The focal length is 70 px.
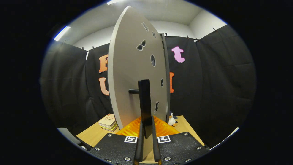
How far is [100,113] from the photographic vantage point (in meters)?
0.84

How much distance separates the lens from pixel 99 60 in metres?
0.78

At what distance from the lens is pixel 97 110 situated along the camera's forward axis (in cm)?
83.9

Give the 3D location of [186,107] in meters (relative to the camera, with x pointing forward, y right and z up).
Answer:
(0.858, 0.505, -0.340)

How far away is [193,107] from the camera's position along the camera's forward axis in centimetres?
84.4

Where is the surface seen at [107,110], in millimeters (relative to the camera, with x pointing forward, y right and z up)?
(822, -523, -368)

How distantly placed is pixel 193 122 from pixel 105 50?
67.88 inches

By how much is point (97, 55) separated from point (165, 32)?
3.575 feet

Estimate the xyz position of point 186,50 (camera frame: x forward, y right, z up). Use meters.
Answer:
(0.786, 0.494, 0.514)

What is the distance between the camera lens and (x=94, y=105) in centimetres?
83.6

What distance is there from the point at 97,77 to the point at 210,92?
4.851 feet

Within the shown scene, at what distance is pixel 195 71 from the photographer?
0.80 metres

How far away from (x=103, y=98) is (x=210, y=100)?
1388 millimetres

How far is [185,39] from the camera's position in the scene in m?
0.77

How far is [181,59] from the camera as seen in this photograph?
80.4cm

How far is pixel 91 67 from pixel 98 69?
174 mm

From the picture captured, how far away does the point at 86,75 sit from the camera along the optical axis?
0.81 meters

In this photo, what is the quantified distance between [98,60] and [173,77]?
3.288 ft
